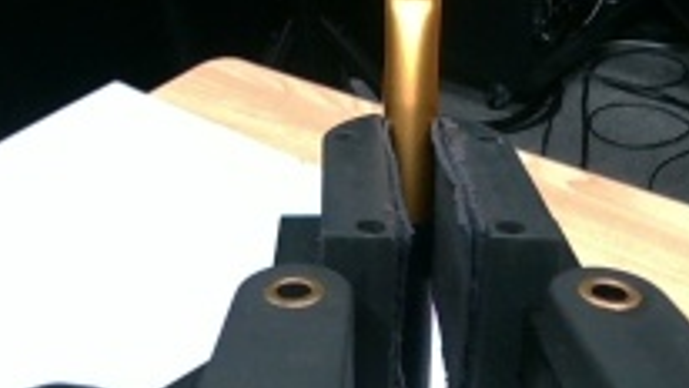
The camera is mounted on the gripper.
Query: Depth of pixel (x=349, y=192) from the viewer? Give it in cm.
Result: About 8.7 centimeters from the camera.
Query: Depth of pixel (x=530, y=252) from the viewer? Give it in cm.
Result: About 7.5 centimeters from the camera.
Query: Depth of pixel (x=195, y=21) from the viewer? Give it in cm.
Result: About 126.0 centimeters from the camera.
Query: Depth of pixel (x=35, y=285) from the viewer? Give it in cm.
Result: About 37.3 centimeters from the camera.
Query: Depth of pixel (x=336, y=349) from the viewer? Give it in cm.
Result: About 6.4 centimeters from the camera.
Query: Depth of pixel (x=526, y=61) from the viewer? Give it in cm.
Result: About 158.0 centimeters from the camera.
